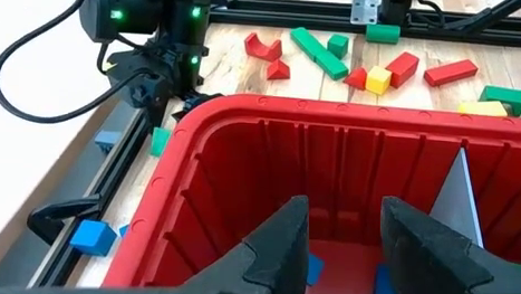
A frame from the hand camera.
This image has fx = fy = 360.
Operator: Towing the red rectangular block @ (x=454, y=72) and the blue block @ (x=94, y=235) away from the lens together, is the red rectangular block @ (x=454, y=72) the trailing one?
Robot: no
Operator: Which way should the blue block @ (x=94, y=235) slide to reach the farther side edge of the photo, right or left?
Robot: right
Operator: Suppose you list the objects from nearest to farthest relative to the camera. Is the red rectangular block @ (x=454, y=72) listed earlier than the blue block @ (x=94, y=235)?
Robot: no
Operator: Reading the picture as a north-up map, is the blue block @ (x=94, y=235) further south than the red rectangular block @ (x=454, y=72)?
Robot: yes
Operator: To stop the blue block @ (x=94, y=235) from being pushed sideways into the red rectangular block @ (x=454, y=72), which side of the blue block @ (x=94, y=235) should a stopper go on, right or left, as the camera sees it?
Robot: right
